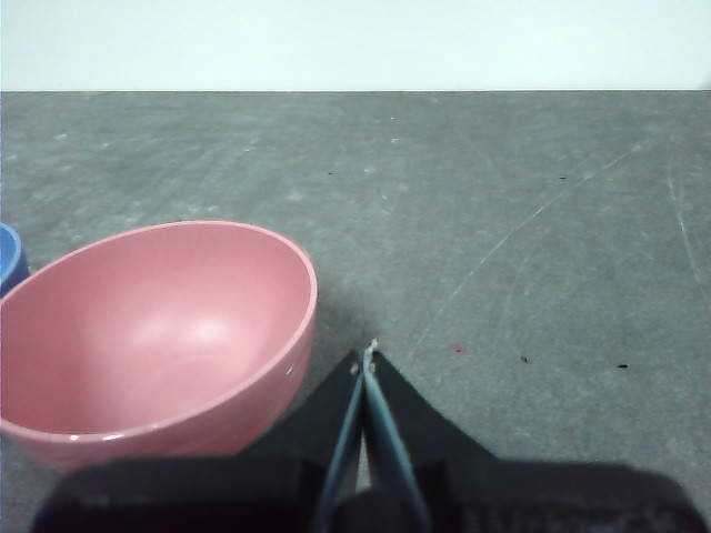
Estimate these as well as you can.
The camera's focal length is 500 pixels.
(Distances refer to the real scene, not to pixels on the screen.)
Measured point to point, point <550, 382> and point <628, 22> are 22.9 in apart.
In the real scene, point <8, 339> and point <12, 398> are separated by 1.2 in, point to point.
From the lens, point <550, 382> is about 10.7 in away.
